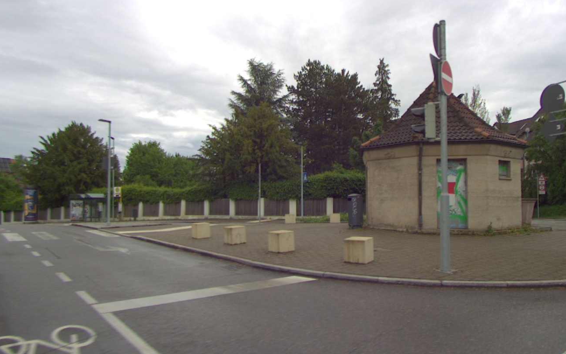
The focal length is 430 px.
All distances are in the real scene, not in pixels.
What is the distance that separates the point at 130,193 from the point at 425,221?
35774mm

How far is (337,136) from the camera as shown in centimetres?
4433

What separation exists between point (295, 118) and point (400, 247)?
38.4 metres

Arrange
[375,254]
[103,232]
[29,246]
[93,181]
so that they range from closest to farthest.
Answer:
1. [375,254]
2. [29,246]
3. [103,232]
4. [93,181]

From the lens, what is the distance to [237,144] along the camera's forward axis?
117ft

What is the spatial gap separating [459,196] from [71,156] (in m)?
45.1

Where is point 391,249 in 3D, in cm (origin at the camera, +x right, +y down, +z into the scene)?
(242, 156, 962)

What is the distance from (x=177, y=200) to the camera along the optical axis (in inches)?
1534

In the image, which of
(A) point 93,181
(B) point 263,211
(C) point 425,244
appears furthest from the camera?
(A) point 93,181

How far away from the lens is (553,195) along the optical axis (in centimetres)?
4494

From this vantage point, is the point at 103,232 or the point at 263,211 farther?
the point at 263,211

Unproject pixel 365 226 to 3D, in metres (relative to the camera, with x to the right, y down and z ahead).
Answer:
(2.61, 1.51, 13.53)

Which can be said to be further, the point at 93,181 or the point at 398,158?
the point at 93,181

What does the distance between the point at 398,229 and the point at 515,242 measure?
3.21 meters

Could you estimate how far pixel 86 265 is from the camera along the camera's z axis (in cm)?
893

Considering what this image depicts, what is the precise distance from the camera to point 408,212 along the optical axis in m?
12.8

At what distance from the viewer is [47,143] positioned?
48.8 metres

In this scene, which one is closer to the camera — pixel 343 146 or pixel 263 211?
pixel 263 211

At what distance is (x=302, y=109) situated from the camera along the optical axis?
5313 centimetres

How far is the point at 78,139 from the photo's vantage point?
4748 cm

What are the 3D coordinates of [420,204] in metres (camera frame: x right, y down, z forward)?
(3.99, 0.77, 12.47)

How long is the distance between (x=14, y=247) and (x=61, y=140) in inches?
1548

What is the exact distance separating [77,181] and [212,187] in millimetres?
20634
